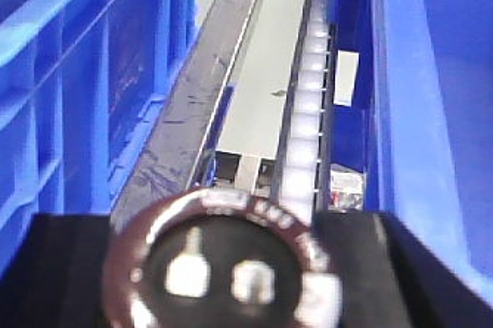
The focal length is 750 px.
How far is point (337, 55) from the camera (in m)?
0.67
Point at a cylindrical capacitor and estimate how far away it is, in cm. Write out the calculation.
Position in the image: (222, 291)
Edges: (105, 316), (338, 316)
Span in pixels = 338 − 105 = 233 px
Actual span ≈ 2.6 cm
Depth = focal length × actual span / span in pixels = 750 × 2.6 / 233 = 8.4 cm
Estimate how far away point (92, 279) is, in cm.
9.3
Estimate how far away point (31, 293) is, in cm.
9.0
